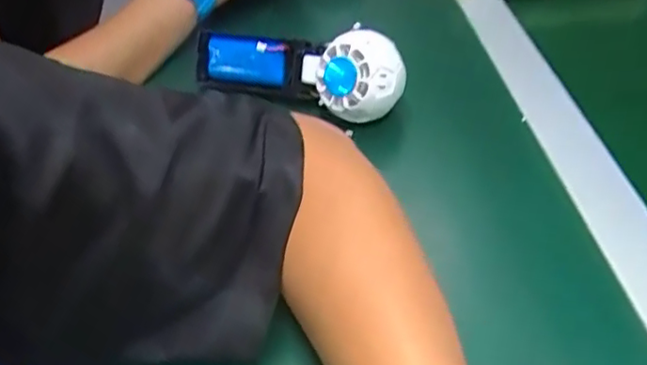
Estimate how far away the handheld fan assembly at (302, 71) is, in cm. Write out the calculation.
Edge pixels: (200, 36), (405, 85)
Physical size ~ 16.4 cm
Apparent size = sqrt((405 - 200)**2 + (85 - 36)**2) = 211 px
Focal length ~ 620 px
Distance = focal length * physical size / apparent size = 620 * 16.4 / 211 = 48.2 cm
